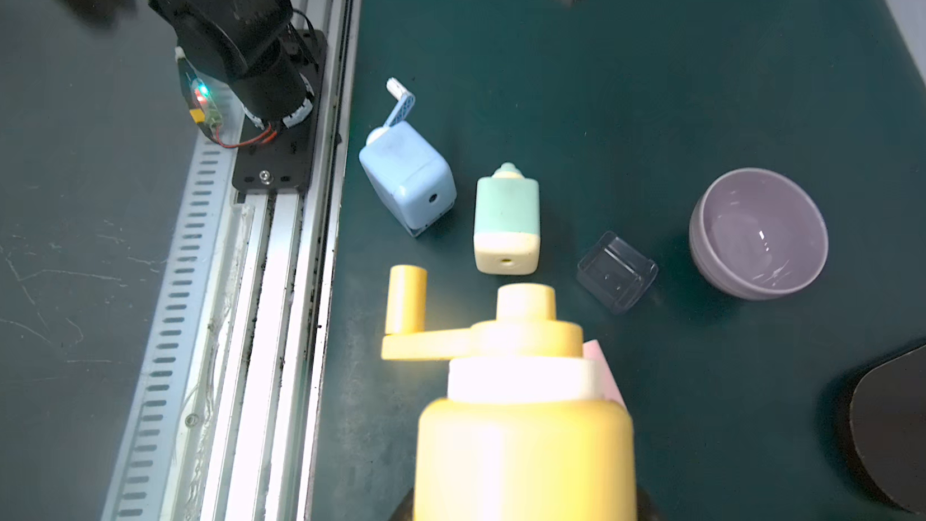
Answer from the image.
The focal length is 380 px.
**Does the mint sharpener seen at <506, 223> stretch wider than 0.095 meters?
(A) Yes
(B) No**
(B) No

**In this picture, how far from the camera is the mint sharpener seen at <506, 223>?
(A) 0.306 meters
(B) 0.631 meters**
(A) 0.306 meters

